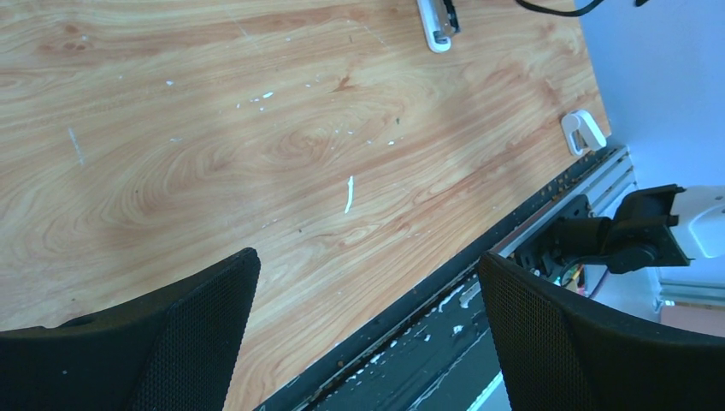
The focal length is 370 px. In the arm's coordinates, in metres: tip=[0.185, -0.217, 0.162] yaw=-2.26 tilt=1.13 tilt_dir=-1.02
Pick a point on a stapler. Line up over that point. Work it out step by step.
Stapler: pixel (441, 27)
Going straight down, the gripper lands at: (252, 258)
Gap right in the image ~ 0.177 m
Gap up in the image ~ 0.249 m
Image right, in the arm's axes = (cos(yaw), sin(yaw)) = (cos(-2.26), sin(-2.26)) = (-0.636, -0.772)
Image up, in the arm's axes = (-sin(yaw), cos(yaw)) = (0.772, -0.636)
Move = gap right * image right + gap up * image up = 0.177 * (-0.636, -0.772) + 0.249 * (0.772, -0.636) = (0.080, -0.295) m
New position = tip + move = (0.185, -0.217) + (0.080, -0.295) = (0.265, -0.512) m
Distance to move = sqrt(0.080**2 + (-0.295)**2) = 0.306 m
Lined up to begin with (within 0.02 m)? 0.306 >= 0.02, so no
